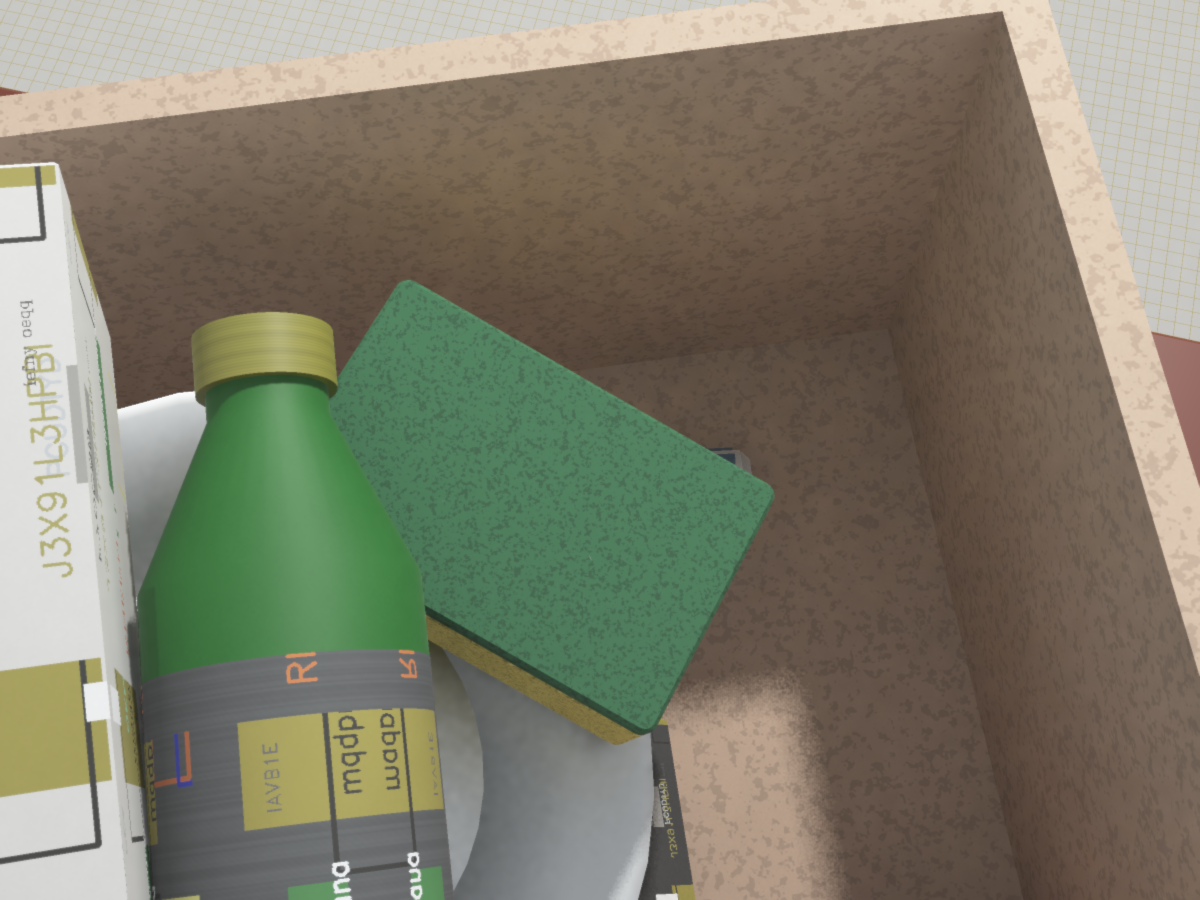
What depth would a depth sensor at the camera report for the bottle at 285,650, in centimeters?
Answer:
The bottle at 285,650 has a depth from the camera of 28.3 cm.
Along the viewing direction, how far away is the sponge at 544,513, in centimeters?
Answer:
The sponge at 544,513 has a depth from the camera of 34.9 cm.
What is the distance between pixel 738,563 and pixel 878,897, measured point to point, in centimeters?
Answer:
The distance separating pixel 738,563 and pixel 878,897 is roughly 14.6 cm.
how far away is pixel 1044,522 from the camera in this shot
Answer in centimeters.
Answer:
Seen from the camera, pixel 1044,522 lies at a depth of 37.8 cm.
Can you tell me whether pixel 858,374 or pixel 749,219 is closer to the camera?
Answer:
Of pixel 749,219 and pixel 858,374, the one nearer the lens is pixel 749,219.
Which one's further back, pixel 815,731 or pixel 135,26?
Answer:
Between pixel 815,731 and pixel 135,26, the object deeper in the scene is pixel 135,26.
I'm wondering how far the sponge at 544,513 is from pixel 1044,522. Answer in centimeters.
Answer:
The straight-line distance between pixel 1044,522 and the sponge at 544,513 is 12.7 cm.
